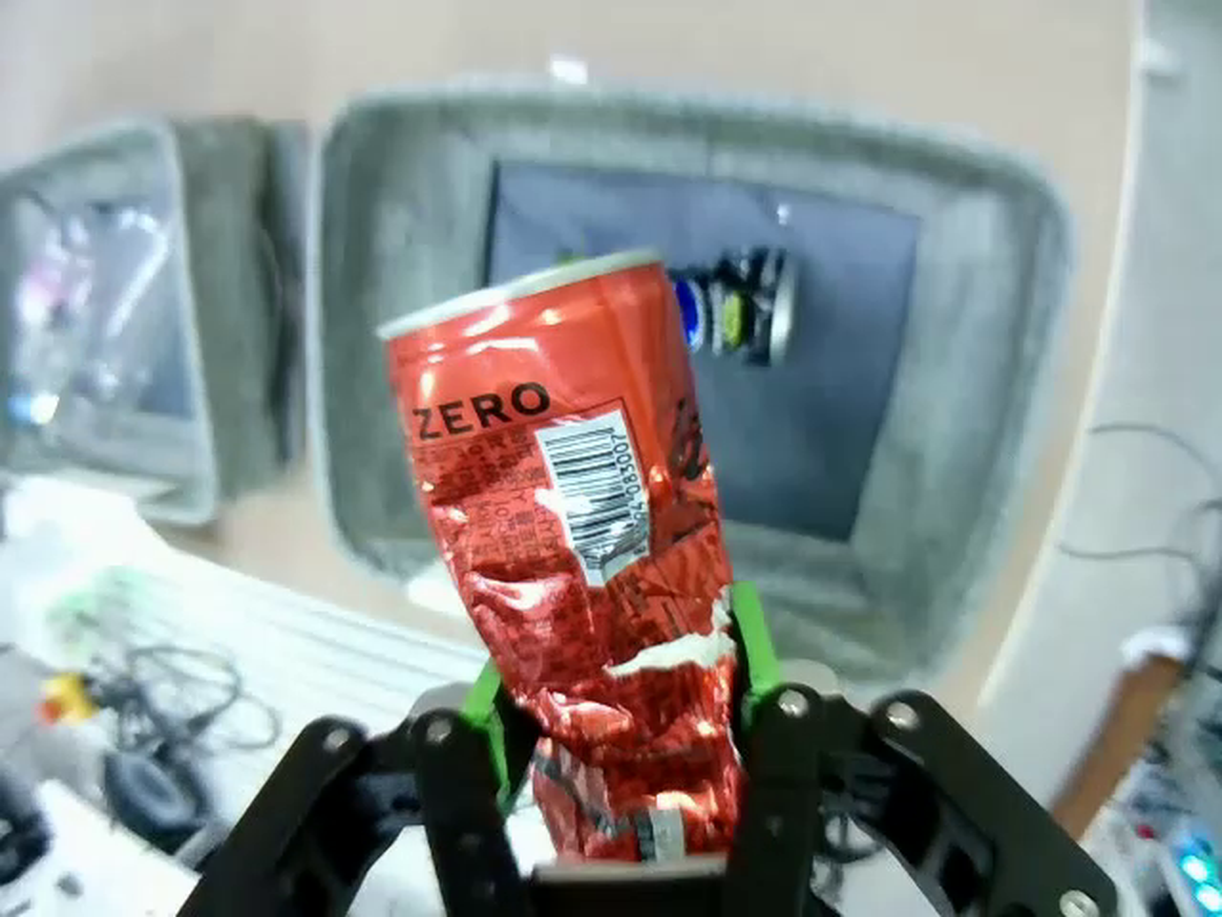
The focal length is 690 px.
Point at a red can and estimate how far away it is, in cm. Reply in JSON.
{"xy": [545, 392], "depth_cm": 9.7}
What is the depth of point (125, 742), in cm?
72.2
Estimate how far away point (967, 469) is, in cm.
26.1
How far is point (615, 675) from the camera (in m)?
0.108
